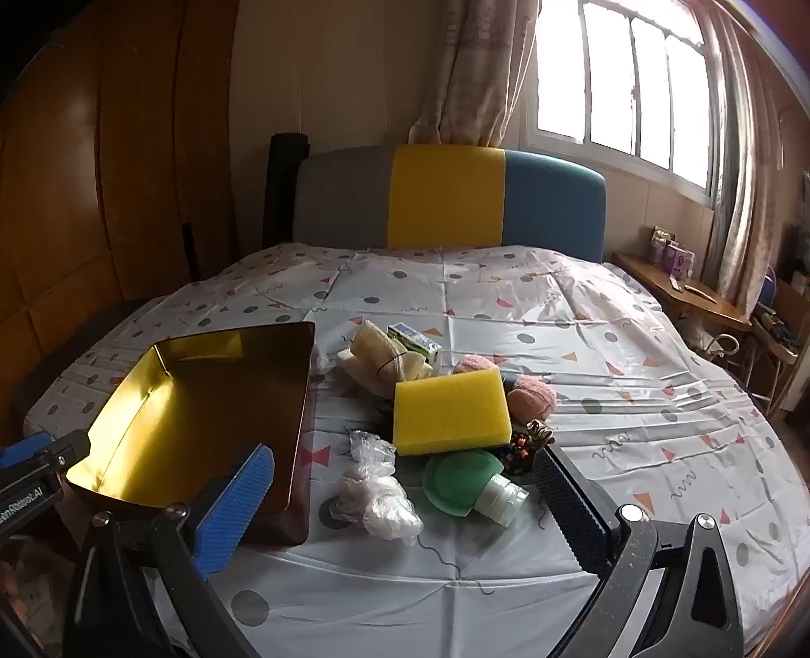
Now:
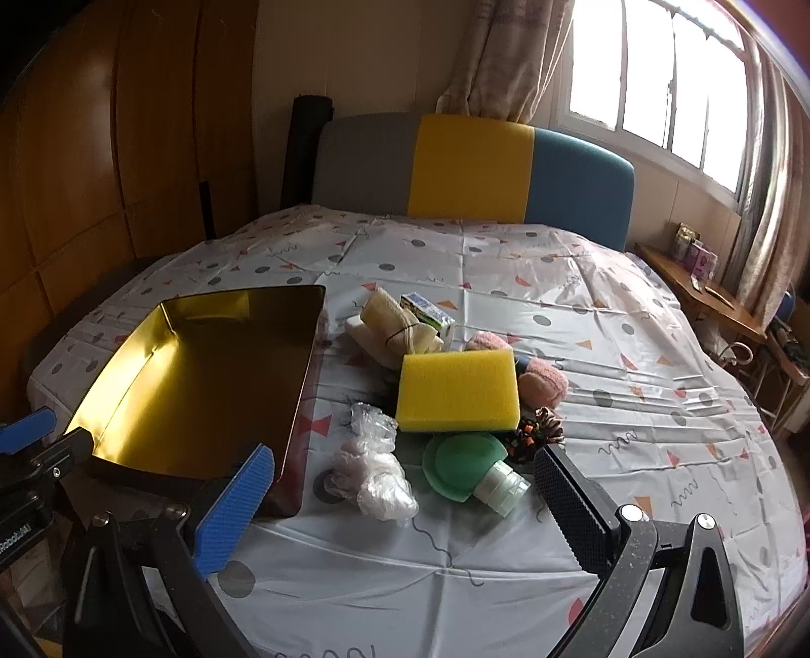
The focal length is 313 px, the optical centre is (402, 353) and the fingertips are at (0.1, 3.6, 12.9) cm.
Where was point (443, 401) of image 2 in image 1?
[437, 422]
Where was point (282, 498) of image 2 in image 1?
[290, 525]
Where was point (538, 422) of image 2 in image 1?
[531, 435]
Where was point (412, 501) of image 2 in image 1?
[416, 519]
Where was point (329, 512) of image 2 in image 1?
[337, 538]
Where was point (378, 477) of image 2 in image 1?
[382, 499]
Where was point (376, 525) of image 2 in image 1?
[383, 545]
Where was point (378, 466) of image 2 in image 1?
[381, 489]
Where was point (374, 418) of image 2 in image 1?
[373, 444]
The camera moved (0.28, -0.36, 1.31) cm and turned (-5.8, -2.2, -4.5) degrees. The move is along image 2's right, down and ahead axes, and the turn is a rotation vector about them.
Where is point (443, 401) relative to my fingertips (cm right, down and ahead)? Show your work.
Match in image 1: (437, 422)
Lens distortion: small
With the camera's turn undone = (437, 422) rotated by (5.8, 2.2, 4.5) degrees = (444, 393)
Disparity in y = 393 − 401 = -8 px, too small to triangulate
Depth ≈ 24.8 cm
Right of the camera = (x − centre x) × depth / focal length = (443 − 402) × 24.8 / 313 = 3.2 cm
Down from the camera = (y − centre y) × depth / focal length = (401 − 353) × 24.8 / 313 = 3.8 cm
Offset = (right, down, depth) − fingertips = (3.2, 3.8, 24.8) − (0.1, 3.6, 12.9) = (3.1, 0.2, 11.9) cm
Would the fingertips close on that exact spot? no
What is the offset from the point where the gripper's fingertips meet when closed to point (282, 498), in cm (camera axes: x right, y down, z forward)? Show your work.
Match in image 1: (290, 525)
Lens distortion: too large to triangulate
Depth ≈ 18.6 cm
Right of the camera ≈ -8.2 cm
Down from the camera ≈ 9.9 cm
Offset = (right, down, depth) − fingertips = (-8.2, 9.9, 18.6) − (0.1, 3.6, 12.9) = (-8.3, 6.3, 5.7) cm
Would the fingertips close on that exact spot? no
